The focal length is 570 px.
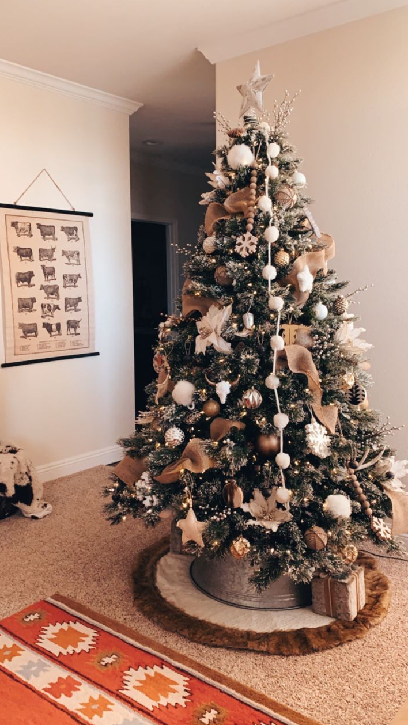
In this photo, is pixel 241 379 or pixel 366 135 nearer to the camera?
pixel 241 379

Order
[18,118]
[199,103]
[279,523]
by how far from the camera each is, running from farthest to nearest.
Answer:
[199,103] → [18,118] → [279,523]

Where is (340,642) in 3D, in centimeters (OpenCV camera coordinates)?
(48, 99, 201)

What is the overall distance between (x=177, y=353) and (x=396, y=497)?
102cm

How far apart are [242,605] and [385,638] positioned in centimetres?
54

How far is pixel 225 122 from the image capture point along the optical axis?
251 centimetres

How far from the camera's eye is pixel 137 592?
2.35 m

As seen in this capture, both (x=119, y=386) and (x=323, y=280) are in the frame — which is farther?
(x=119, y=386)

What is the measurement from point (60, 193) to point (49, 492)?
1.93m

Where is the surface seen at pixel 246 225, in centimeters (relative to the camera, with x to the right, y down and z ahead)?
(16, -51, 211)

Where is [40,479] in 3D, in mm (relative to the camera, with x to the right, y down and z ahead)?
(-1005, 721, 3487)

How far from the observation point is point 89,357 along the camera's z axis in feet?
13.1

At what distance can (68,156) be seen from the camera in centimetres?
375

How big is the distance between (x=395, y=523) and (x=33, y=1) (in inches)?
110

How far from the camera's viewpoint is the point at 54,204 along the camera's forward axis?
3.68 m

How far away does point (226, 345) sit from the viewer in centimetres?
211

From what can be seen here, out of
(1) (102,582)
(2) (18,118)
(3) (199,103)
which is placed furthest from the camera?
(3) (199,103)

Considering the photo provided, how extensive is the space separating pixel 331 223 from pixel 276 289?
3.28 feet

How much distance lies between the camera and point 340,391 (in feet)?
7.02

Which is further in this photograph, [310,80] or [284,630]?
[310,80]

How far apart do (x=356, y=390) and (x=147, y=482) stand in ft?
2.95

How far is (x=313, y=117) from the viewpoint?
290cm

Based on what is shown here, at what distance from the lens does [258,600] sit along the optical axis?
2230 millimetres
